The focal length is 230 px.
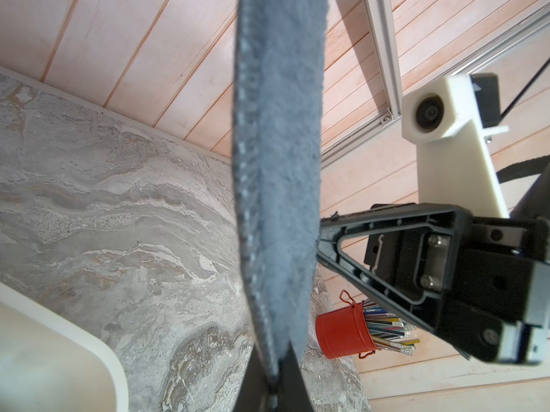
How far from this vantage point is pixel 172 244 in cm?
31.5

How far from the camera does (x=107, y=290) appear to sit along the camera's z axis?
233 mm

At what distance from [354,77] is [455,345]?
1.682ft

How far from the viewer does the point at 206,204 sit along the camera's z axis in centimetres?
40.5

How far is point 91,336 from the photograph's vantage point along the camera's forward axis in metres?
0.157

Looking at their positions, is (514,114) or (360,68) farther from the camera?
(514,114)

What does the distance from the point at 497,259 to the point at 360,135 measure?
0.626m

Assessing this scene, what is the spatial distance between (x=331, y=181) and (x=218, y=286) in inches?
19.79

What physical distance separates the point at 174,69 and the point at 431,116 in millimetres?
348

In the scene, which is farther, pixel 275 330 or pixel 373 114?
pixel 373 114

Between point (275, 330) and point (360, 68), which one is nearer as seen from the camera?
point (275, 330)

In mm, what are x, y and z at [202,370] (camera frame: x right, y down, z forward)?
(-87, 184, 272)

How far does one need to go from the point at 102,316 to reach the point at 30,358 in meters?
0.059

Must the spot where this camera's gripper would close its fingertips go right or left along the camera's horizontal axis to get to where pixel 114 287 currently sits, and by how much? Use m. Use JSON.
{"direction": "left", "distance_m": 0.168}

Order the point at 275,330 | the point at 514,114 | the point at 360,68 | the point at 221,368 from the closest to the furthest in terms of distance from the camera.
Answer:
the point at 275,330
the point at 221,368
the point at 360,68
the point at 514,114

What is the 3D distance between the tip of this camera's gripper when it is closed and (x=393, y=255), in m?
0.086

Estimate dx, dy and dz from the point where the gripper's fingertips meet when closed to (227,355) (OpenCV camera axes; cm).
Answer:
(-6.5, 13.6, 21.3)

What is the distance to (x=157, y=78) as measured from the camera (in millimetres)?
345

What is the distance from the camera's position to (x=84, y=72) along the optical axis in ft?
0.983

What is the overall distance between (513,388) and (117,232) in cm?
81.1

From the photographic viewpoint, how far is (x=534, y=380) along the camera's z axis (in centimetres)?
47.6

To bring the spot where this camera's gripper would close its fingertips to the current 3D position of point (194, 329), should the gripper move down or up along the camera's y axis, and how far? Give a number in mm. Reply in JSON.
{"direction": "down", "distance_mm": 92}

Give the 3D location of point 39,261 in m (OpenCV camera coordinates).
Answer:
(-0.207, 0.046, 0.202)

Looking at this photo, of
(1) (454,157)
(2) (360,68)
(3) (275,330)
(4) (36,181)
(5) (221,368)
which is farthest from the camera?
(2) (360,68)

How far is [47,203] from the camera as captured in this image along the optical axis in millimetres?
226

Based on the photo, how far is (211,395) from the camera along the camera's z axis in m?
0.267

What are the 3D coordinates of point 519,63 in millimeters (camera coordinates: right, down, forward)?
(552, -300, 525)
